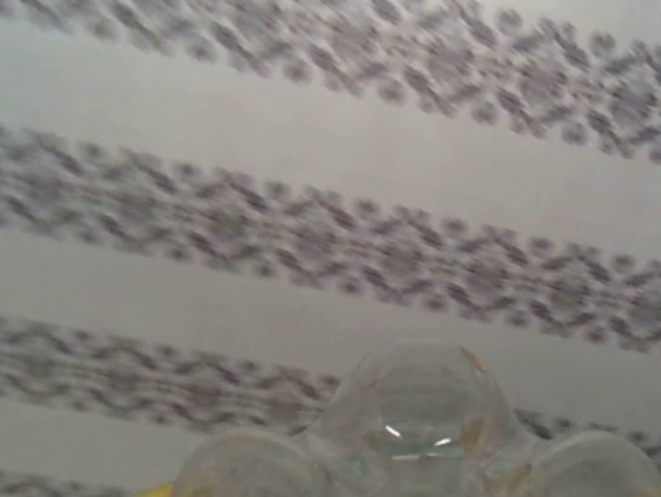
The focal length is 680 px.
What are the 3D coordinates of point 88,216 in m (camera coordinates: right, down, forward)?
(-0.158, -0.021, 0.469)

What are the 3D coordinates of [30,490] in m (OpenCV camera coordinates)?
(-0.233, 0.190, 0.551)

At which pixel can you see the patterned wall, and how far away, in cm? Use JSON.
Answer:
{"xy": [375, 107], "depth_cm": 42.8}

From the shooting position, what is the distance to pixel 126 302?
48.8 centimetres

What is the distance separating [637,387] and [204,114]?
0.360 m

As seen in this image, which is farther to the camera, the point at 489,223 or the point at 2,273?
the point at 2,273

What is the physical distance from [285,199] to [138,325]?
142 mm

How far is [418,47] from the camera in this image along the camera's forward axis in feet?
1.357

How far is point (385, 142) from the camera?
435mm

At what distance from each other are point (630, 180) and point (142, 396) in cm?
37.7

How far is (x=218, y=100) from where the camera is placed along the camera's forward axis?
1.429ft

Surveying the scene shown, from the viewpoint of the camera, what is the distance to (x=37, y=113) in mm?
447

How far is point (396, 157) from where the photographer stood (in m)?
0.438

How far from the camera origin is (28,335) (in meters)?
0.503

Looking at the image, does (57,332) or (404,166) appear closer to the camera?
(404,166)

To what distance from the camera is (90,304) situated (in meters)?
0.491

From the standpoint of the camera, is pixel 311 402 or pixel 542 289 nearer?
pixel 542 289

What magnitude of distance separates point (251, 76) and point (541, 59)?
0.586ft
